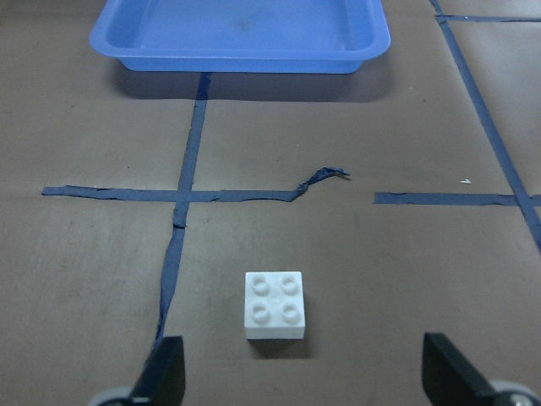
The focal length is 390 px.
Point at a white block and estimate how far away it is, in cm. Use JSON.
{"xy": [273, 293], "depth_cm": 21.4}
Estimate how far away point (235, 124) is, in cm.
32.3
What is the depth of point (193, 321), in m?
0.227
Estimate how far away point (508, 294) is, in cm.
23.6
